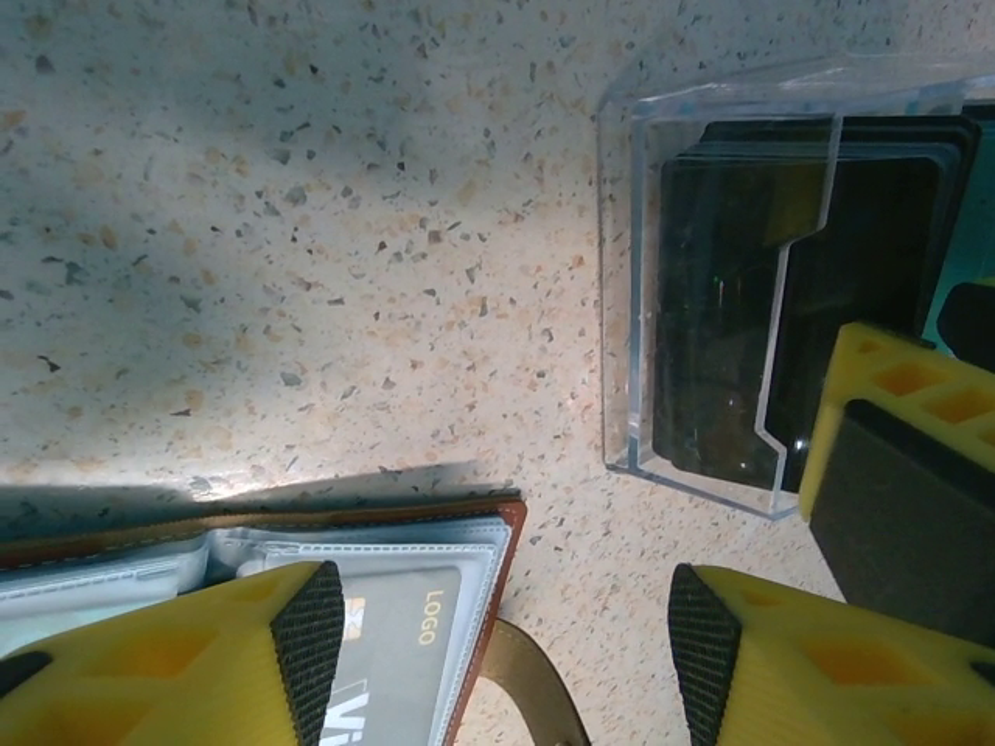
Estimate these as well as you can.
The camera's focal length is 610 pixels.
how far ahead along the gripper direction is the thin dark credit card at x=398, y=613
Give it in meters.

0.029m along the approach axis.

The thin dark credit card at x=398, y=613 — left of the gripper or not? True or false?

True.

